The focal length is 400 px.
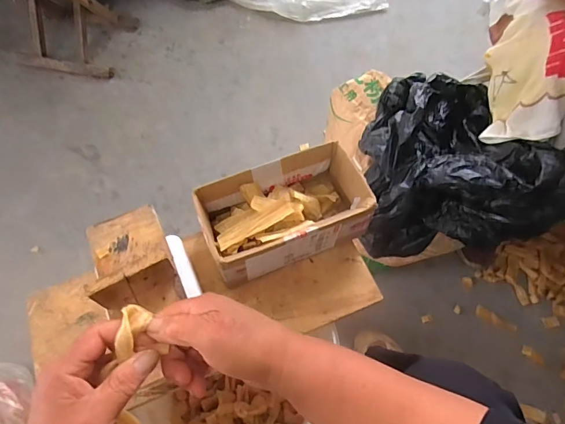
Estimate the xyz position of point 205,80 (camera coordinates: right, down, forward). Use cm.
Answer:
(-24.1, -41.1, 125.0)

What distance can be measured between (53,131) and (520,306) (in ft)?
4.166

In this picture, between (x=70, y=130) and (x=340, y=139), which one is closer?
(x=340, y=139)

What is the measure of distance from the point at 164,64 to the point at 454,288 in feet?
3.479

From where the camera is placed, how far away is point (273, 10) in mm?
1385

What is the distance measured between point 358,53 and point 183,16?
0.607m

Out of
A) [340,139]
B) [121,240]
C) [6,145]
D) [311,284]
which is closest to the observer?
[121,240]

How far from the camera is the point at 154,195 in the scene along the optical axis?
1.026 meters

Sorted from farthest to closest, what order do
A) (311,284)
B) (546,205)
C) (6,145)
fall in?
(6,145)
(546,205)
(311,284)

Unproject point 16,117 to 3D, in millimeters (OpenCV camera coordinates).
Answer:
(-750, -265, 1128)

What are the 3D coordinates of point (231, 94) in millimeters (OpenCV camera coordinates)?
(-154, -357, 1218)

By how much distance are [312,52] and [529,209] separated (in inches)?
35.92

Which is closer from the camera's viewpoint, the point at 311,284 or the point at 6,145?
the point at 311,284

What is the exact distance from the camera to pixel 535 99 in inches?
26.97

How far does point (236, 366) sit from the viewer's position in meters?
0.301

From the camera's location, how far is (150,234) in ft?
1.647

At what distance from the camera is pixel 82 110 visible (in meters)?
1.139

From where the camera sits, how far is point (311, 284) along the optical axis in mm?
548

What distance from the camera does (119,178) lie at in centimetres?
105.3

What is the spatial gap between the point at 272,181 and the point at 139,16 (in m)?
1.085

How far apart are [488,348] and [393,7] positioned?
3.922 ft

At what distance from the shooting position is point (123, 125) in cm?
113.7
